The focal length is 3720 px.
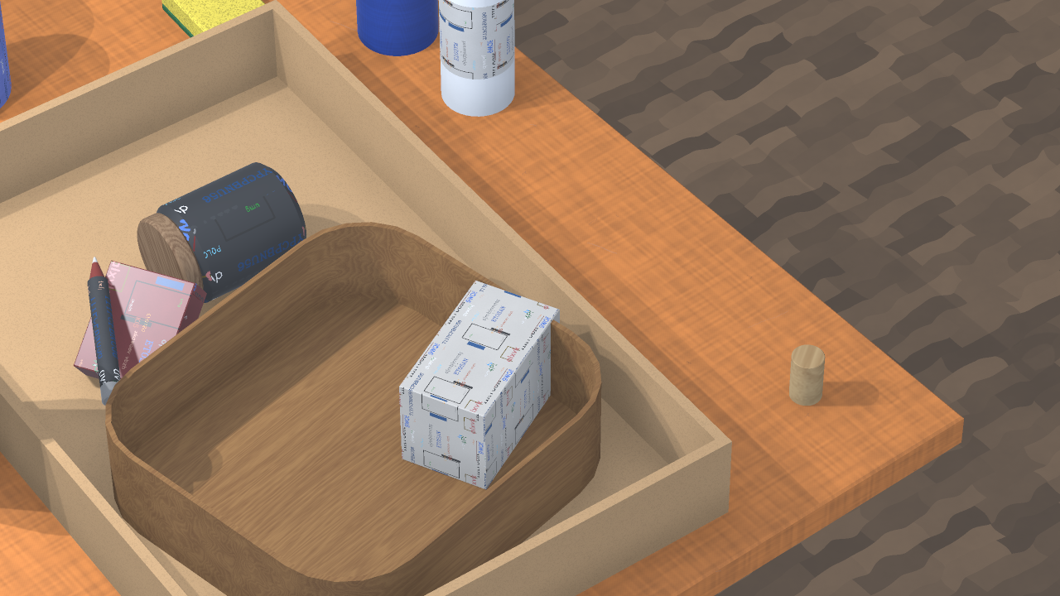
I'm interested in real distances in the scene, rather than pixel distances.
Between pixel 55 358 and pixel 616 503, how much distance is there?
47.6 cm

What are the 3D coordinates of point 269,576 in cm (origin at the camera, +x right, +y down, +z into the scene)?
(-18.1, 19.3, 258.3)

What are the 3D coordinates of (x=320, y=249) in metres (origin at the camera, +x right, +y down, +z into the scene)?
(-0.157, -0.036, 2.802)

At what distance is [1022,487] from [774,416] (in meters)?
0.965

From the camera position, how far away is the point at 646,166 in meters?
2.967

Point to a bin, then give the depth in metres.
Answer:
[315, 430], 2.754 metres

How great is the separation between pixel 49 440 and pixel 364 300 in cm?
31.0

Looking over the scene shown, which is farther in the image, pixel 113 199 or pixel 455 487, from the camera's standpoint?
pixel 113 199

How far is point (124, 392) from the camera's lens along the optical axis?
2690mm

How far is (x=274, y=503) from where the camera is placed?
8.867ft

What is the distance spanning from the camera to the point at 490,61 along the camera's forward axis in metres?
2.971

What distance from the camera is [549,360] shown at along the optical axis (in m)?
2.750

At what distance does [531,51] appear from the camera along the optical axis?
415.0 cm

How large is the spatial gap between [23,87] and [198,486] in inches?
18.82

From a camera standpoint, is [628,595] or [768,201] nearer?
[628,595]

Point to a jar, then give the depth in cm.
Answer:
(224, 230), 280.6 cm

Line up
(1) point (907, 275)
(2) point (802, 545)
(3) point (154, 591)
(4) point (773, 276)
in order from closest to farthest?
(3) point (154, 591)
(4) point (773, 276)
(2) point (802, 545)
(1) point (907, 275)

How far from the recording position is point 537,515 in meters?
2.677

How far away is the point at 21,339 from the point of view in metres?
2.827
